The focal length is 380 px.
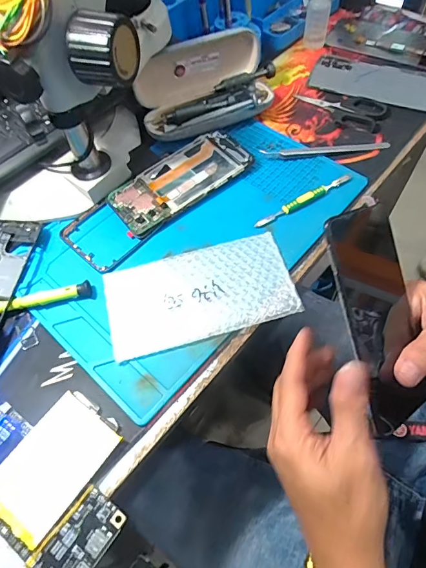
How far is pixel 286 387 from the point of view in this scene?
282 mm

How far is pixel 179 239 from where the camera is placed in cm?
38.4

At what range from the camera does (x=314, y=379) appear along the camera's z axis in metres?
0.318

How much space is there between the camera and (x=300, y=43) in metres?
0.536

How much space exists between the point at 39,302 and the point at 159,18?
0.321 meters

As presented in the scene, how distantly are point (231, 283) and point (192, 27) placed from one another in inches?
14.89

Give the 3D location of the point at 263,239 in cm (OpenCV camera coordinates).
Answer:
(5.0, -4.4, 37.6)

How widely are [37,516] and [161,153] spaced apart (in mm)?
372

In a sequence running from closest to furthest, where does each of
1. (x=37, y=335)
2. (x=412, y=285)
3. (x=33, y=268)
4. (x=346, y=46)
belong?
(x=412, y=285)
(x=37, y=335)
(x=33, y=268)
(x=346, y=46)

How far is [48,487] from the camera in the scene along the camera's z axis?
282 millimetres

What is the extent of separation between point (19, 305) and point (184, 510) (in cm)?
29.1

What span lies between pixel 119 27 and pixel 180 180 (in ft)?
0.509

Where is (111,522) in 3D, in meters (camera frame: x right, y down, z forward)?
(-0.072, 0.169, 0.270)

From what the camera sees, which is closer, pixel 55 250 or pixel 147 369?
pixel 147 369

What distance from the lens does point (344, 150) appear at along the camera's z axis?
433 millimetres

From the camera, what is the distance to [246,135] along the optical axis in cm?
45.3

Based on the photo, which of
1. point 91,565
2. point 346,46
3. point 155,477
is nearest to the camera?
point 91,565

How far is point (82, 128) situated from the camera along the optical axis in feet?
1.223

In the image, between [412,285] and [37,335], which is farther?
[37,335]

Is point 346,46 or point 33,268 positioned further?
point 346,46

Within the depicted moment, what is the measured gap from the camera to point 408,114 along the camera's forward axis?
0.453 meters

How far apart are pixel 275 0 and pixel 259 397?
82.7 cm

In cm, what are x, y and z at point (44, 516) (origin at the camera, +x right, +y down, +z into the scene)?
(-12.1, 16.7, 27.2)
